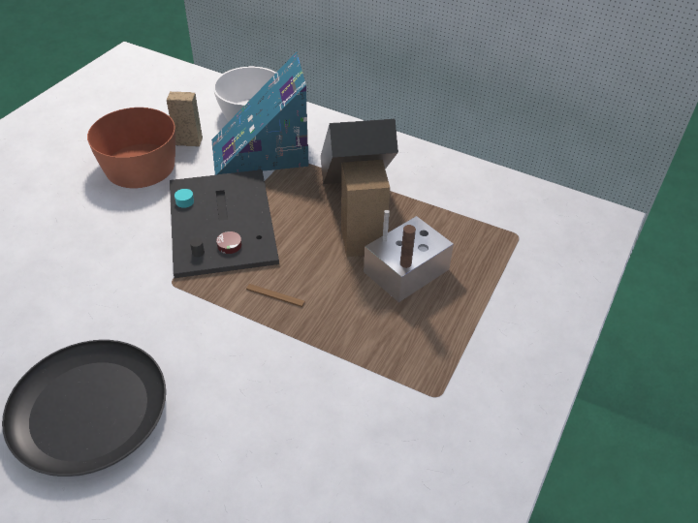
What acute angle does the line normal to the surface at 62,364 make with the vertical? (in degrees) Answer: 21°
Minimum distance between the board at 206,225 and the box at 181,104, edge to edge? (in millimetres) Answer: 93 mm
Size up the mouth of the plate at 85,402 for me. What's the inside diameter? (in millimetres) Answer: 181 mm
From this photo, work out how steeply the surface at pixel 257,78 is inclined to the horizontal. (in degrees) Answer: 78°
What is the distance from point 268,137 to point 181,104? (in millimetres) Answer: 158 mm
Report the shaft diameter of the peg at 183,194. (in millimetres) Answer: 28 mm
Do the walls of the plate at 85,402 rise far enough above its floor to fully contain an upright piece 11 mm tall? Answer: Yes
